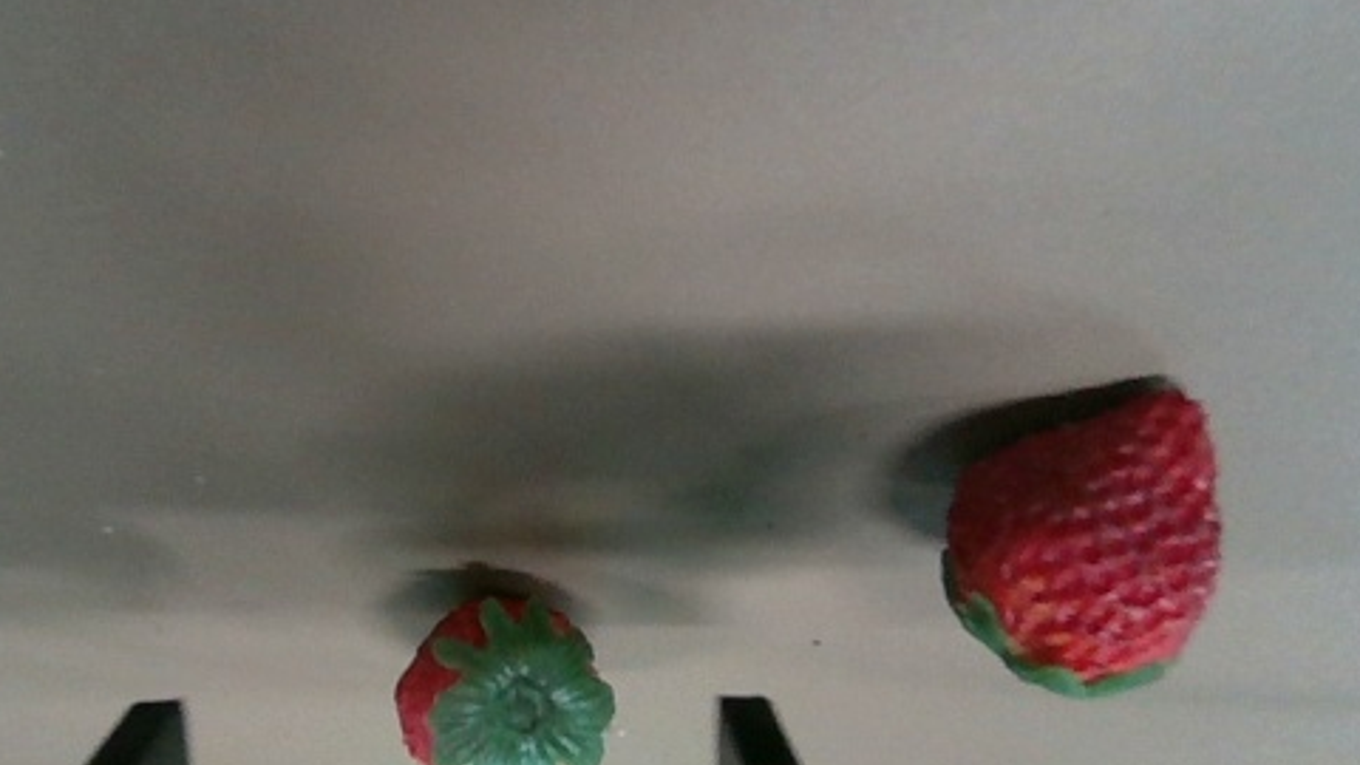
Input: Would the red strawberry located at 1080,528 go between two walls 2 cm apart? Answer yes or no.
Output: no
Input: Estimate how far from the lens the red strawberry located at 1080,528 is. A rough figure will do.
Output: 13 cm
